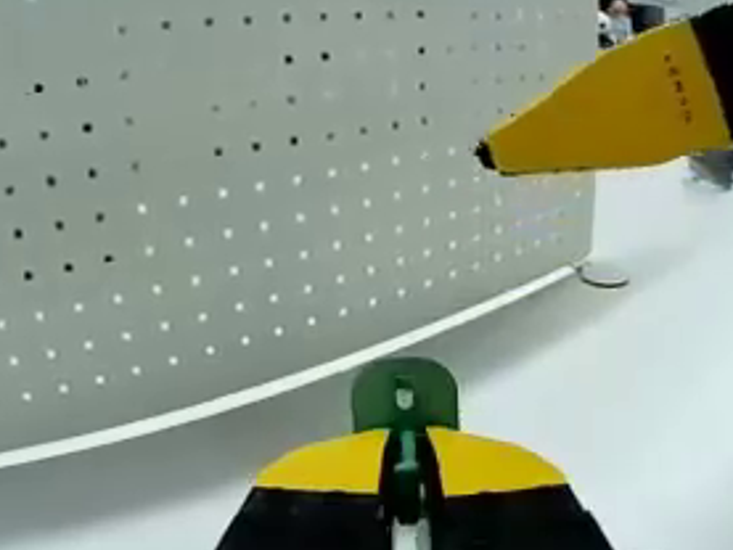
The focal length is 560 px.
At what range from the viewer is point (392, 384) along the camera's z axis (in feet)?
0.415

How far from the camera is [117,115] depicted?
282 mm

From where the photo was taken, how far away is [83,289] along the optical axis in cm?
30.4

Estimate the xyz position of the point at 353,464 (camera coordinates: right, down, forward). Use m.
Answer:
(-0.003, 0.035, 0.099)

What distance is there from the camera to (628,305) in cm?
47.2

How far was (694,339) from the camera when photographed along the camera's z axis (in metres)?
0.401

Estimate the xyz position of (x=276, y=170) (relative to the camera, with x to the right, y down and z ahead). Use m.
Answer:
(-0.057, -0.065, 0.345)

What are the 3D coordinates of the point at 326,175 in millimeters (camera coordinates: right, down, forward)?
(-26, -65, 365)

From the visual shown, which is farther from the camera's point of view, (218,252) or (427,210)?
(427,210)

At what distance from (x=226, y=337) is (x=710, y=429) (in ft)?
1.057

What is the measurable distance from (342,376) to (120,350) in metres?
0.163

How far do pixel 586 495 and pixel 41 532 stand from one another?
30.7 centimetres

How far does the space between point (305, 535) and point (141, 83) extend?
0.907ft

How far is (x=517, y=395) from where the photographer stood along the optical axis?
1.239 feet

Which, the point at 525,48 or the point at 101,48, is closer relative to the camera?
the point at 101,48

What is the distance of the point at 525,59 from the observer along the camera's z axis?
0.425 m

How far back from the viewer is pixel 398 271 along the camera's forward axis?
42.4 cm

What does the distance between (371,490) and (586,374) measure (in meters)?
0.341

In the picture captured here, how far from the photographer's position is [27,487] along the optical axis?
0.955 ft

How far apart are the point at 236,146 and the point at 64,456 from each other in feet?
0.778

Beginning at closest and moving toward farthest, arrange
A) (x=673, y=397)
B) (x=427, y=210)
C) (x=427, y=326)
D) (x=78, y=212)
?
(x=78, y=212), (x=673, y=397), (x=427, y=210), (x=427, y=326)

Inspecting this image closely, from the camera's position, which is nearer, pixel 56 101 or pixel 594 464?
pixel 56 101

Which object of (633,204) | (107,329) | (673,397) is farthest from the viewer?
(633,204)
